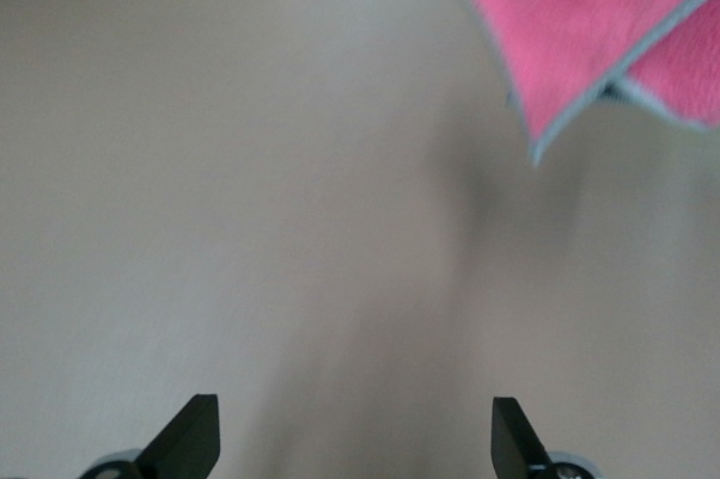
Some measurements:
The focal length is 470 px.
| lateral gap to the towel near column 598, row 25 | right: 95 mm |
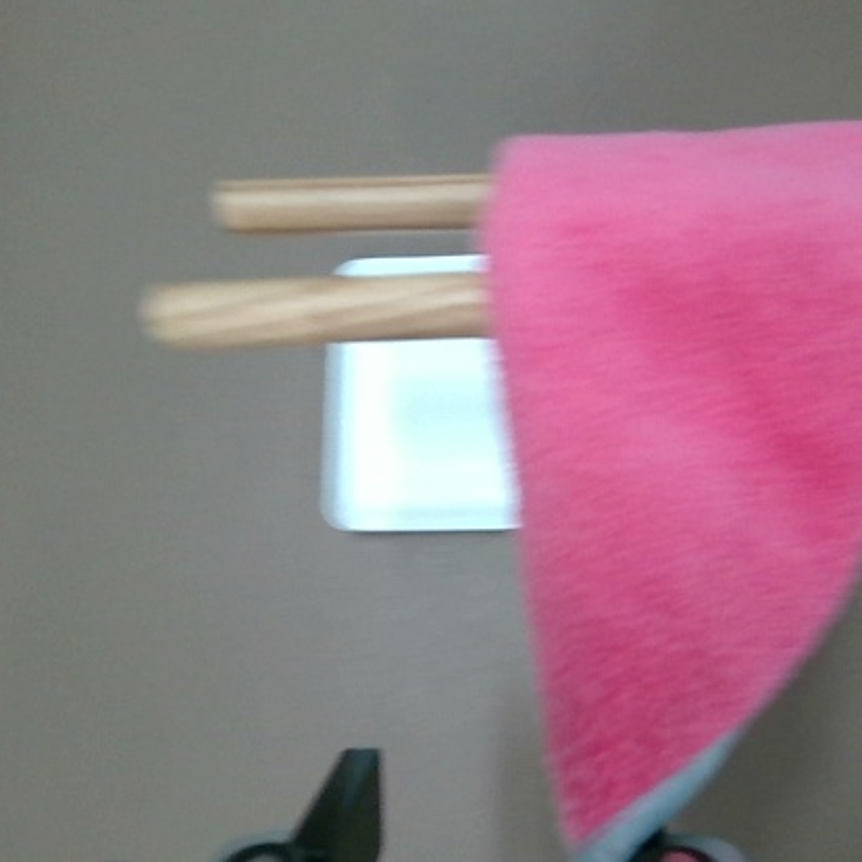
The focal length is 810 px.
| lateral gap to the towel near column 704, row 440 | right: 39 mm |
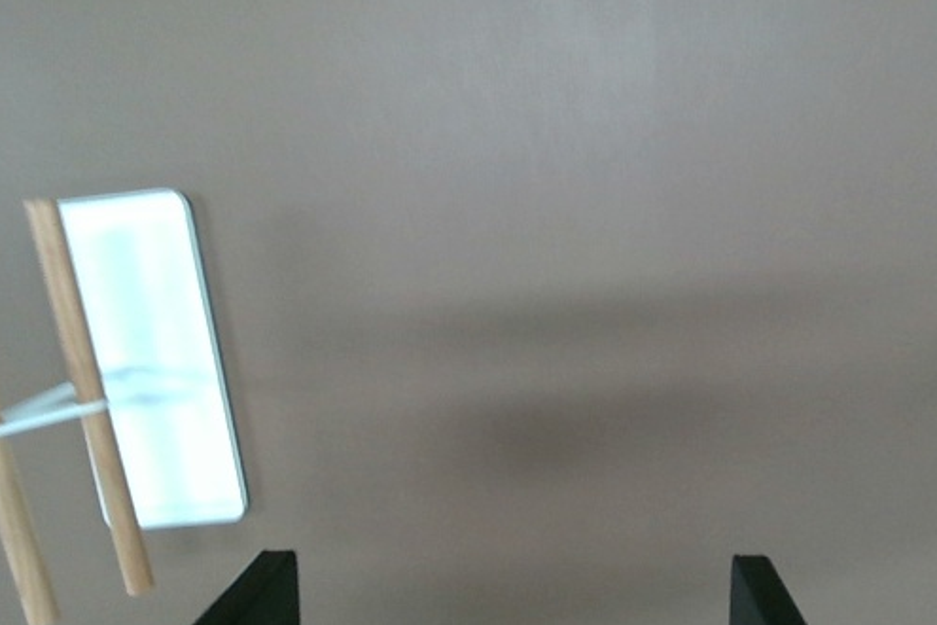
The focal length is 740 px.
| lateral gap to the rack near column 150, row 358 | left: 282 mm |
